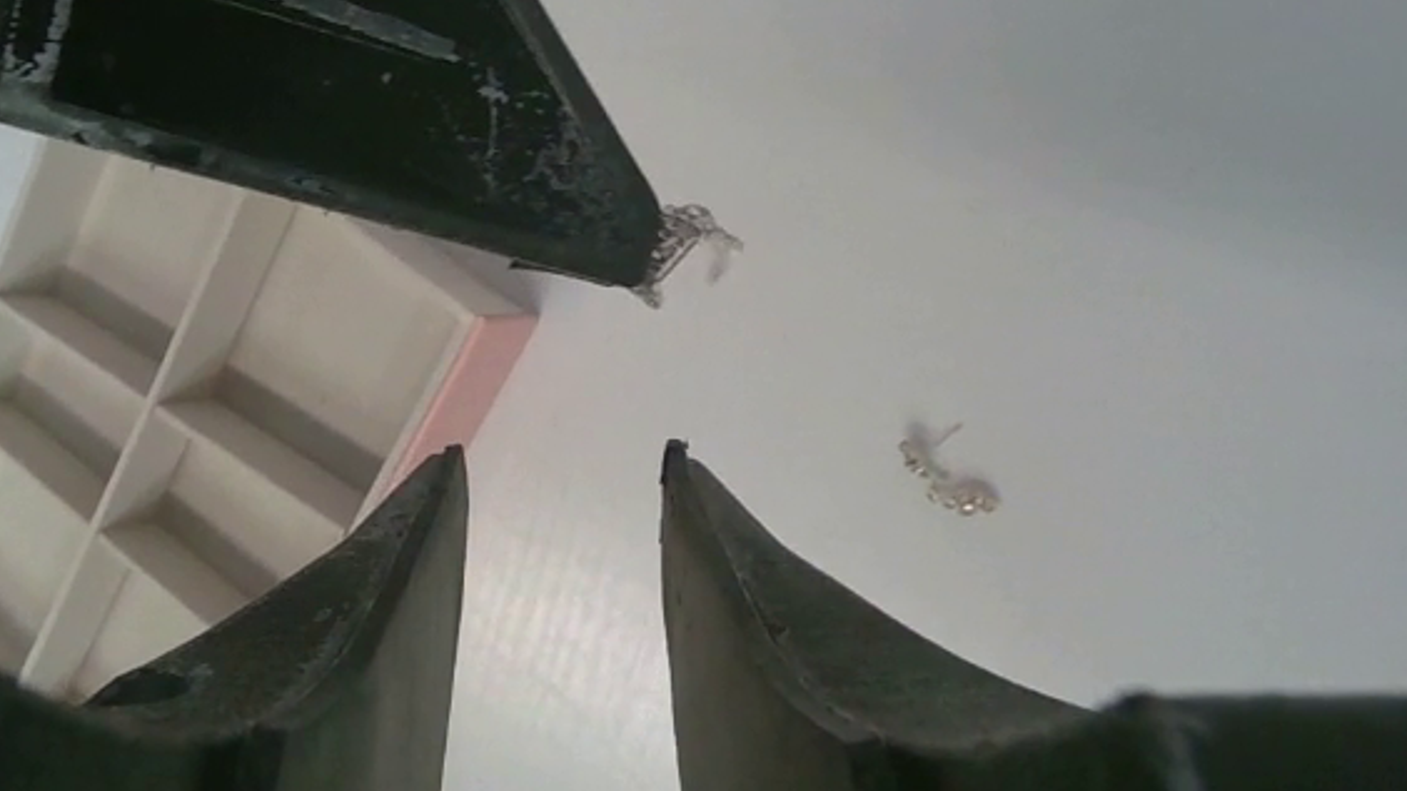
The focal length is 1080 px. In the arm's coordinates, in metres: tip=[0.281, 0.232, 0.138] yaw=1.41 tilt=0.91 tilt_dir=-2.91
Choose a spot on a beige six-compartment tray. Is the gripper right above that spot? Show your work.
Beige six-compartment tray: pixel (235, 350)
Where the gripper would land: (795, 389)
Error right in the picture ≈ -0.176 m
Error up in the picture ≈ 0.004 m
Picture right, in the arm's axes = (cos(yaw), sin(yaw)) = (cos(1.41), sin(1.41)) = (0.160, 0.987)
Picture up, in the arm's axes = (-sin(yaw), cos(yaw)) = (-0.987, 0.160)
Move = error right × picture right + error up × picture up = -0.176 × (0.160, 0.987) + 0.004 × (-0.987, 0.160) = (-0.032, -0.173) m
Goal = tip + move = (0.281, 0.232) + (-0.032, -0.173) = (0.249, 0.059) m
Length of the move = √((-0.032)² + (-0.173)²) = 0.176 m
Lined up (within 0.02 m)? 0.176 ≥ 0.02, so no
